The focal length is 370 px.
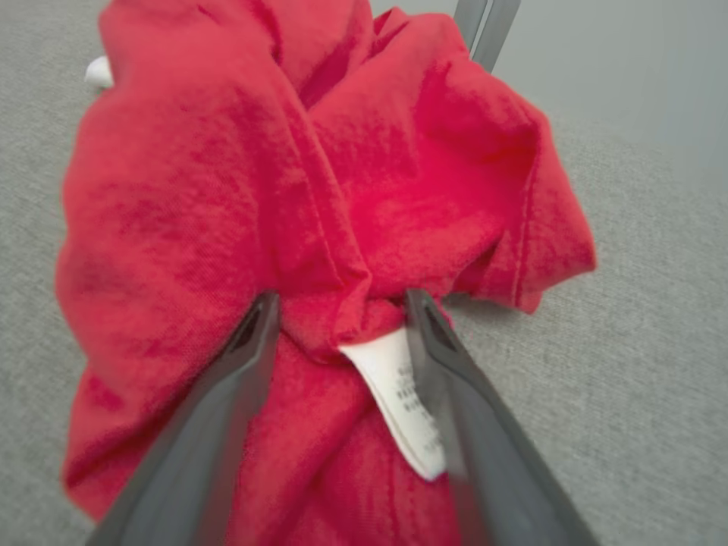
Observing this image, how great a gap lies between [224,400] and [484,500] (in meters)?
0.050

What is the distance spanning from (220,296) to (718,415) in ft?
0.518

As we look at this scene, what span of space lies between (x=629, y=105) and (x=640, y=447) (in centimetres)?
54.4

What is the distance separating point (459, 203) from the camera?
0.123 metres

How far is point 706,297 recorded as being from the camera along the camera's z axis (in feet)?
0.522

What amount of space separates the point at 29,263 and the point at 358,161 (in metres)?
0.115

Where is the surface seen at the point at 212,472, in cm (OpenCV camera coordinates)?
(-2.6, 3.5, 6.3)

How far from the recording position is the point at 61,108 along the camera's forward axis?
163 mm

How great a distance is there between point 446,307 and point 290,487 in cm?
7.4

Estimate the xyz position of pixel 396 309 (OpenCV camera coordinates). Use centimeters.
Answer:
(1.0, 1.1, 11.2)

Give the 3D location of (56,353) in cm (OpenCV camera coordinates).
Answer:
(-8.9, 2.3, 9.9)

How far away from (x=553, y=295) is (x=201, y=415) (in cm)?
12.6

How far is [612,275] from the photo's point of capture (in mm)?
156

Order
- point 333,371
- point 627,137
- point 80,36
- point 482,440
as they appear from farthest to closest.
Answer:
point 627,137
point 80,36
point 333,371
point 482,440

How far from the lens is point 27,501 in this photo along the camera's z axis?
79 millimetres

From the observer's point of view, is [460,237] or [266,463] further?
[460,237]

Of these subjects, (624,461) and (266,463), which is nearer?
(266,463)

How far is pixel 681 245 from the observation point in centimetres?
17.8

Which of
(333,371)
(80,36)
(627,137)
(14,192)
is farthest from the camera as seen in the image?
(627,137)

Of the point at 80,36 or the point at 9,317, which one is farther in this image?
the point at 80,36

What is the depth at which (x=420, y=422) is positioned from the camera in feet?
0.293

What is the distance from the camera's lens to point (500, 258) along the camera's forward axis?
11.8 cm

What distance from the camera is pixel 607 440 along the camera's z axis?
0.371ft
